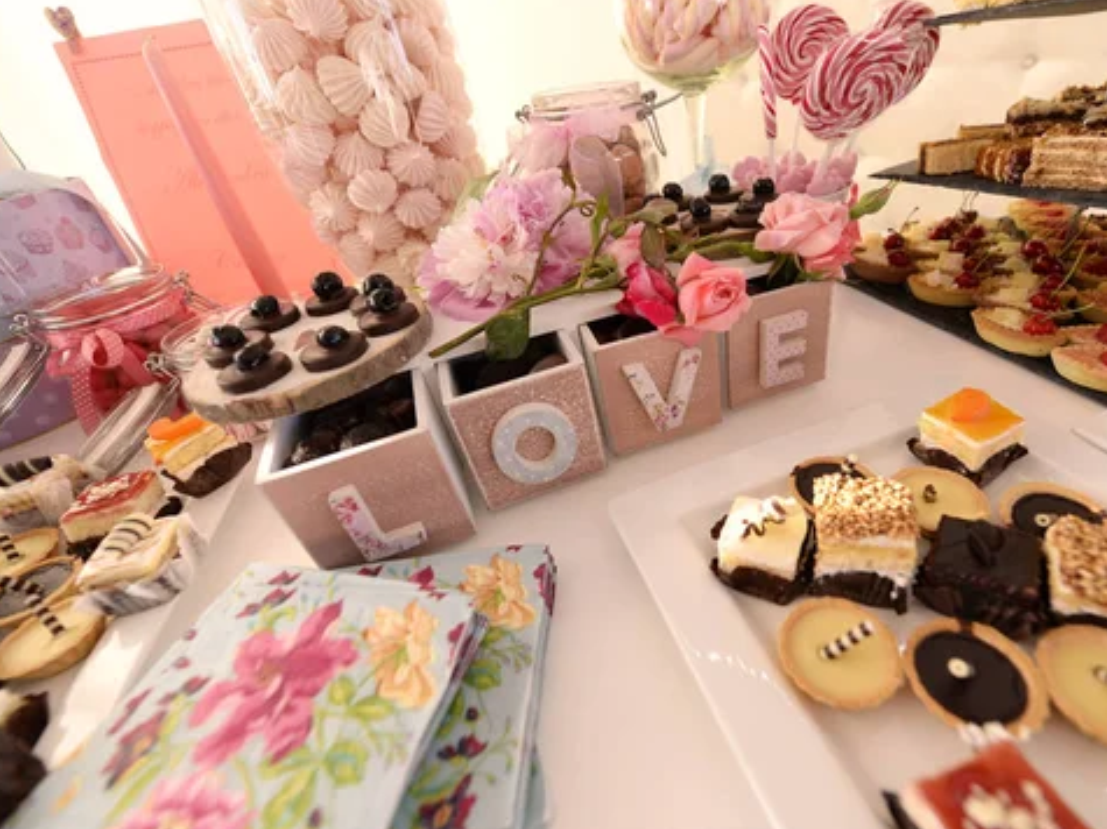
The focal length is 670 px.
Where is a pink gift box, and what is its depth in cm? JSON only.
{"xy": [371, 492], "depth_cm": 27.3}
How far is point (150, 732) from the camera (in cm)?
21.2
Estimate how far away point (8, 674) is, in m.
0.256
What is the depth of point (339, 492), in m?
0.266
